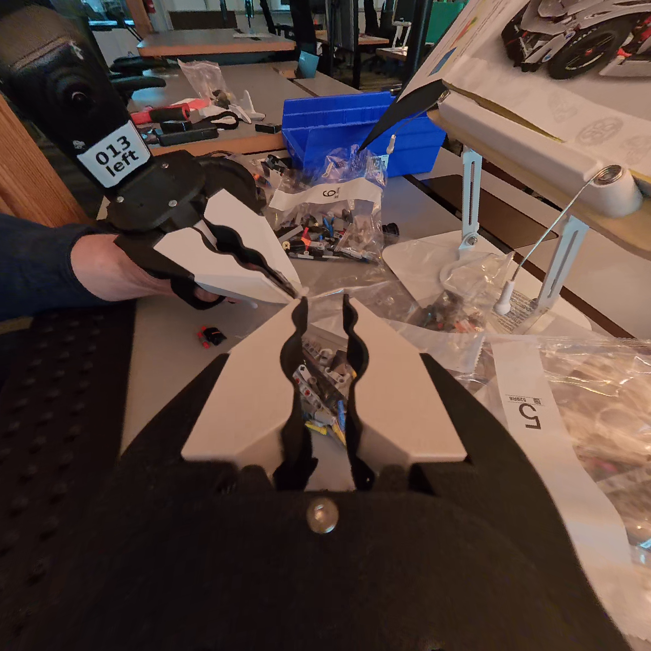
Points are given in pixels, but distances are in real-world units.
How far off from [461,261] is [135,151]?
36.6 cm

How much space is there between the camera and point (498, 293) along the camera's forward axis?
298 millimetres

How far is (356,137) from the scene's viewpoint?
0.483 meters

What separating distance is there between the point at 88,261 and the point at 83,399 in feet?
0.438

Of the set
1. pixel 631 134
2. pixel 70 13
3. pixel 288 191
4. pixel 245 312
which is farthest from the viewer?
pixel 70 13

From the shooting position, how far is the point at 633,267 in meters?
0.375

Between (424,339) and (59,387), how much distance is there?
334mm

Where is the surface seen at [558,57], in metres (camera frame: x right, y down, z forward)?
(0.166, -0.191, 0.195)

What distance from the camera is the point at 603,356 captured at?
0.227 metres

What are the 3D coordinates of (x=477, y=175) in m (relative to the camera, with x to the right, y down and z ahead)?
(0.175, -0.173, 0.315)

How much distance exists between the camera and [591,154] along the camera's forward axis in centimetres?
16.2

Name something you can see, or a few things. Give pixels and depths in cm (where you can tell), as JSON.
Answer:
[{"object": "instruction booklet", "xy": [528, 105], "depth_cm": 20.2}, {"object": "blue bin", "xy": [334, 119]}, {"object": "grey table", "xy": [169, 352], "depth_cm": 29.2}, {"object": "white numbered strip", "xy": [328, 193], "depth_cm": 41.5}]

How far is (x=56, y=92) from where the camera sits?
0.437 ft

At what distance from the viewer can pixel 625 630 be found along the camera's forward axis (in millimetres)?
134

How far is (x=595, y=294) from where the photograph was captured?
344mm

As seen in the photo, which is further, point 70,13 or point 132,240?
point 70,13

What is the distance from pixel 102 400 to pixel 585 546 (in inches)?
14.06

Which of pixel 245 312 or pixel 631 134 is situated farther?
pixel 245 312
